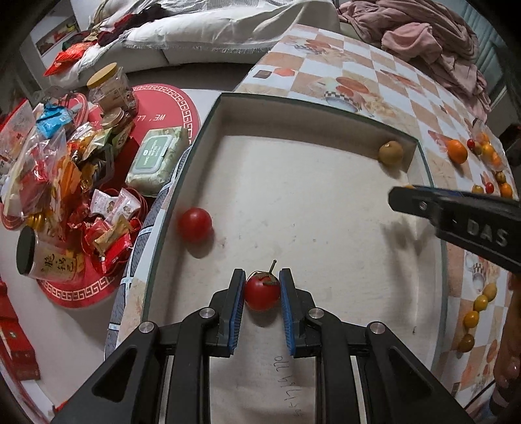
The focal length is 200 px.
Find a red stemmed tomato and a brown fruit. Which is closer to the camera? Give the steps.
Red stemmed tomato: at (262, 291), depth ≈ 10.6 cm
Brown fruit: at (390, 152), depth ≈ 15.8 cm
Compare the depths: 10.6 < 15.8
Closer: red stemmed tomato
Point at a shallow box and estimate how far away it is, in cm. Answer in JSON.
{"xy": [293, 101], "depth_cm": 15.6}
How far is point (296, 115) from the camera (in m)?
0.168
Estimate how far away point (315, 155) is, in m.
0.172
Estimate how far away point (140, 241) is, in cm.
15.0
